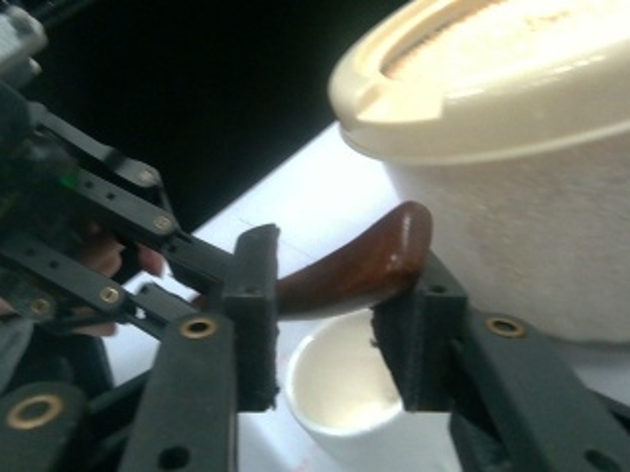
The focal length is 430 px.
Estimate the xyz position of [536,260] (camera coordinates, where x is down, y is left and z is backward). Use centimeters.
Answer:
(1.0, -8.6, -17.2)

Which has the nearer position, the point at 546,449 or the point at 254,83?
the point at 546,449

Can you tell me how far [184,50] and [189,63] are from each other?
0.035 m

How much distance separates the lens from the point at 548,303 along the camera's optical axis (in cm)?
18.6

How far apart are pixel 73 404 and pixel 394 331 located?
2.26 inches

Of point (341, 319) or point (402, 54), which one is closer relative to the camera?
point (341, 319)

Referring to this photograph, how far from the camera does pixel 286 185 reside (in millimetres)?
546

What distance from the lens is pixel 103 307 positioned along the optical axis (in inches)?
5.50

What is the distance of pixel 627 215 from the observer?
0.147 metres

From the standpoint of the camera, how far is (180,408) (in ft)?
0.174

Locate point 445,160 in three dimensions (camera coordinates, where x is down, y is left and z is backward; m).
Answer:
(-0.026, -0.044, -0.147)

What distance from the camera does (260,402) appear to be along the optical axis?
0.078 metres

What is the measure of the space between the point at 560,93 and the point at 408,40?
0.480 ft

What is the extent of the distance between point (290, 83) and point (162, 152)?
1.381 ft

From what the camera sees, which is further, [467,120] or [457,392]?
[467,120]

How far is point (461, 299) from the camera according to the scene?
0.075m

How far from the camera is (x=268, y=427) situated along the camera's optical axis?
0.264 m
